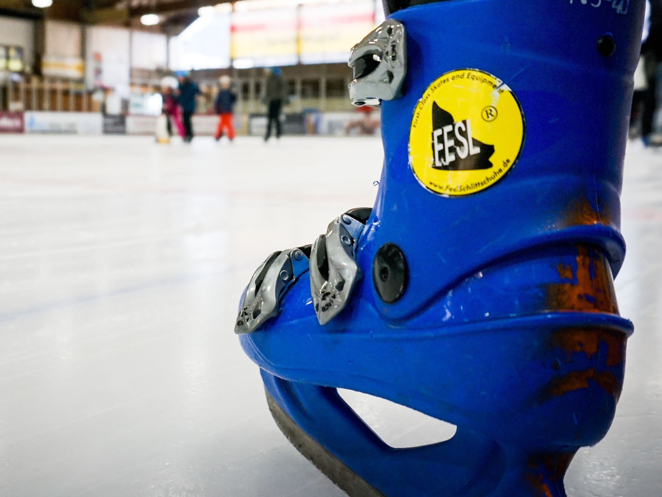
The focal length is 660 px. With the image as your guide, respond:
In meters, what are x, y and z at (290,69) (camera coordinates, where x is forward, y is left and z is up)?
(21.77, 1.37, 6.03)

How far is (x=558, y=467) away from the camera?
0.41 meters

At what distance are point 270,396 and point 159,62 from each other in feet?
78.1

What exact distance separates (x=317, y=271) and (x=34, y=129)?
1682cm

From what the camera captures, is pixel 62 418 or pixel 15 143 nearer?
pixel 62 418

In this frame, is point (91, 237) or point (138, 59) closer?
point (91, 237)

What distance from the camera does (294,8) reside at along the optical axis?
21.4m

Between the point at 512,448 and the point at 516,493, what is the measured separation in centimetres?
3

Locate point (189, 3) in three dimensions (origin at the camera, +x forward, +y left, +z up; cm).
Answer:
(2028, 454, 794)

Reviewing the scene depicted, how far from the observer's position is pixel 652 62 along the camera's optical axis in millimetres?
6033

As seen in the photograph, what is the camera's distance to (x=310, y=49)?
21370 mm

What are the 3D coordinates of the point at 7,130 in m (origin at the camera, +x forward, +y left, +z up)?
(14.82, 7.86, 2.83)

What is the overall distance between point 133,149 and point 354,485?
6.99 meters

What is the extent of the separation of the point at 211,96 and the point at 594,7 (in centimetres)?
2206

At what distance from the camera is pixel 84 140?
10160 mm

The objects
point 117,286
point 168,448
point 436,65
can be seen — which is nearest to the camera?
point 436,65

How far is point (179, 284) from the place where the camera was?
110 cm

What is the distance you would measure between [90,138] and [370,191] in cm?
1094

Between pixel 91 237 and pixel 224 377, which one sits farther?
pixel 91 237

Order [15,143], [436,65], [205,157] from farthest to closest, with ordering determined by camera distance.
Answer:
1. [15,143]
2. [205,157]
3. [436,65]

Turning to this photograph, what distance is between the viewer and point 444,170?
44 cm

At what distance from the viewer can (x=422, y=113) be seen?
452 mm

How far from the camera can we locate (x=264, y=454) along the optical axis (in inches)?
21.6
